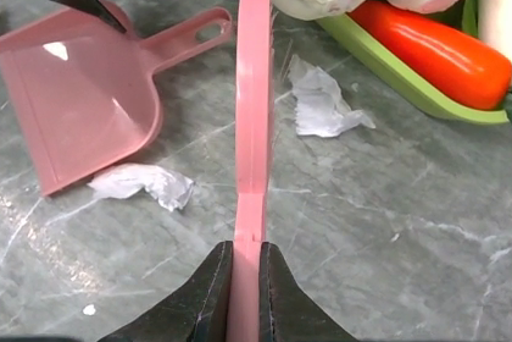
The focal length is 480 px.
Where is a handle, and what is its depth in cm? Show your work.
Pixel: (177, 44)
Edge pixels: (180, 22), (195, 55)
Size in pixels = sqrt((195 - 180)^2 + (55 - 22)^2) = 36 px
Actual size: about 2.9 cm
Depth = focal length * actual size / size in pixels = 480 * 2.9 / 36 = 38.7 cm
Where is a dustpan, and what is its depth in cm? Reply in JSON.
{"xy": [85, 99], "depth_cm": 41.5}
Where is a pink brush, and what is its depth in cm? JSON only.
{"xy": [252, 47], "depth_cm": 14.3}
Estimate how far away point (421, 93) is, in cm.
34.8
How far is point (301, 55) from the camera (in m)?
0.428
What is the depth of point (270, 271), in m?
0.116
